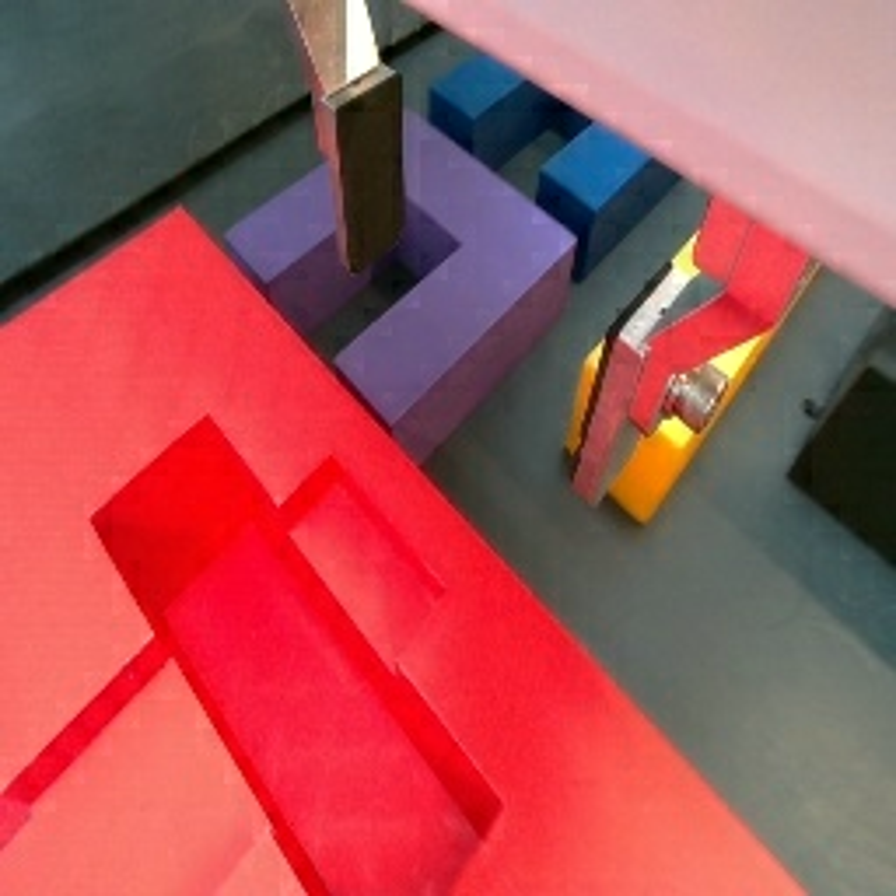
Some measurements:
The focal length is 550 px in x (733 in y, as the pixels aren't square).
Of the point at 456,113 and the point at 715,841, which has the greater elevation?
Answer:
point at 715,841
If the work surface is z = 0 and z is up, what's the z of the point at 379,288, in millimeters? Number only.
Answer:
0
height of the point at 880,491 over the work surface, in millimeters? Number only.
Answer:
18
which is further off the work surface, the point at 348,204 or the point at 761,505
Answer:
point at 348,204
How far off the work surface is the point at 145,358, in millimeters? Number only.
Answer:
55
